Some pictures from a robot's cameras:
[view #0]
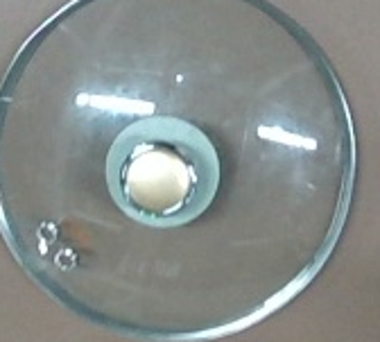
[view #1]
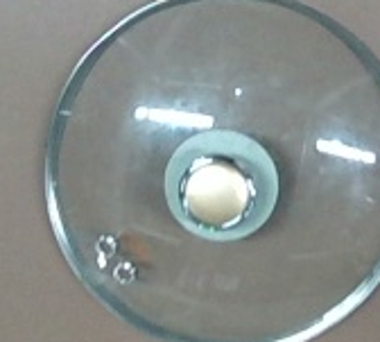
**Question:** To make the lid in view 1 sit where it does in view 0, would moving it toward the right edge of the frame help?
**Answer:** no

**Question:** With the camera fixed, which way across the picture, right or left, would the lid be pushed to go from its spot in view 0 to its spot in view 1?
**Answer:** right

